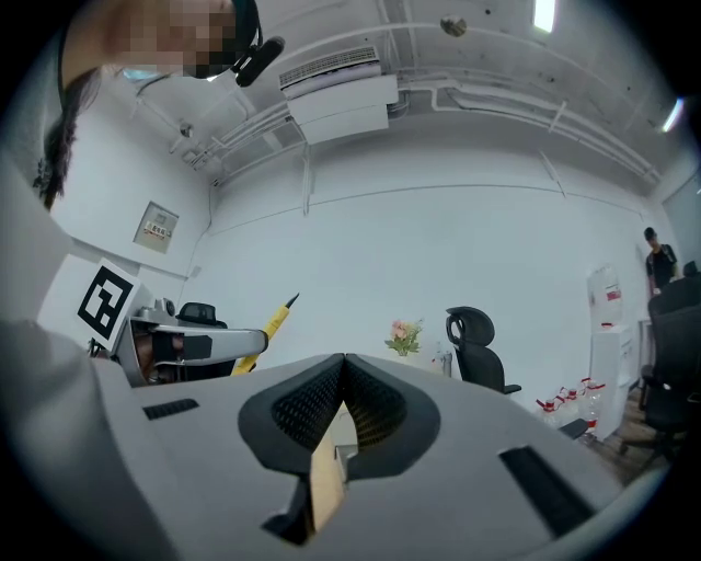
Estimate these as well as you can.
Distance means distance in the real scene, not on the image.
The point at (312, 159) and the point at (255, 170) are 3.1 feet apart.
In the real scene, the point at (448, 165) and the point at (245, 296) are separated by 7.4 feet, point to point.
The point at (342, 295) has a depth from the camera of 3.8 feet.
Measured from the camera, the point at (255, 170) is 6.5 feet away.
